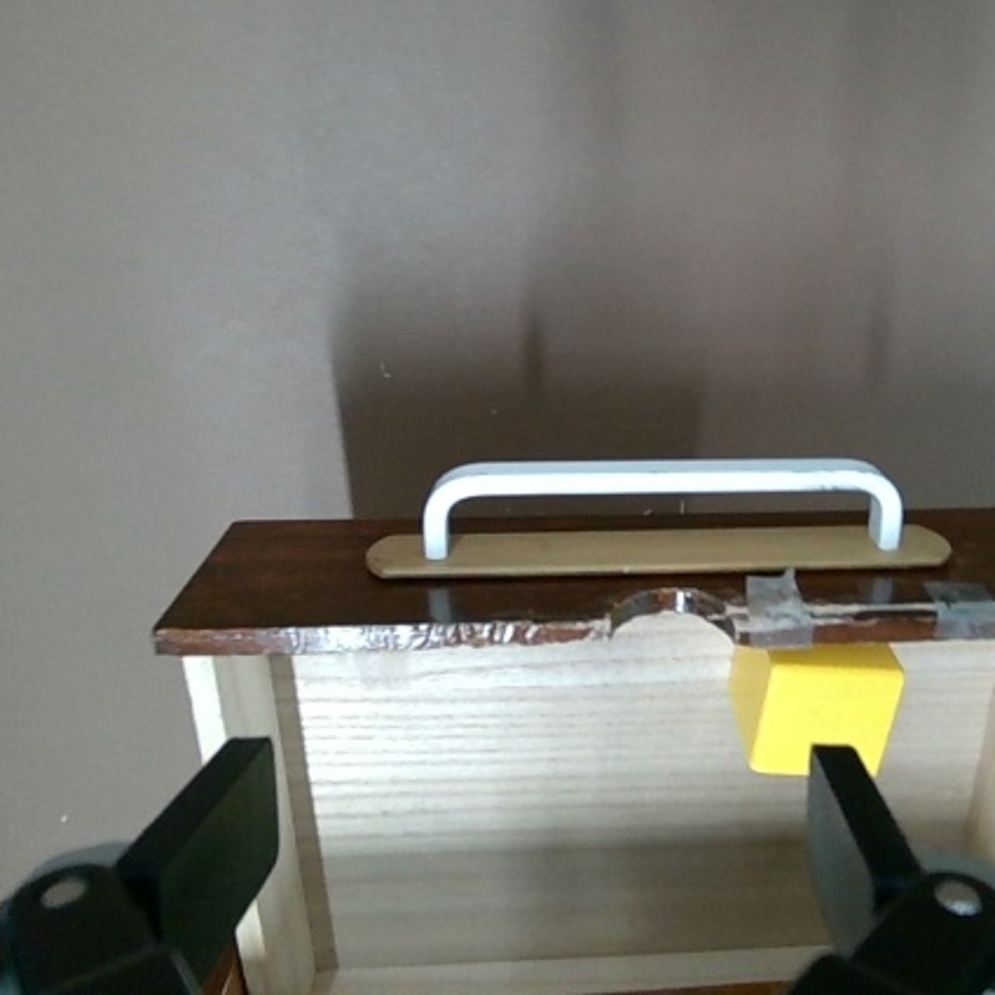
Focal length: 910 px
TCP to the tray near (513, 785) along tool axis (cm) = 21.3
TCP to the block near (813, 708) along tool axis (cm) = 15.5
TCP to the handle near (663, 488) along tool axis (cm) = 14.8
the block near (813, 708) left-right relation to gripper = right
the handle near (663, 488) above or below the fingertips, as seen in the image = above
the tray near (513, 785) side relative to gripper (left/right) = left
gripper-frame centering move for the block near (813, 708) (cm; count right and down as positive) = 8.6, 5.6
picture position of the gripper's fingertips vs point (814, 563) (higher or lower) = lower
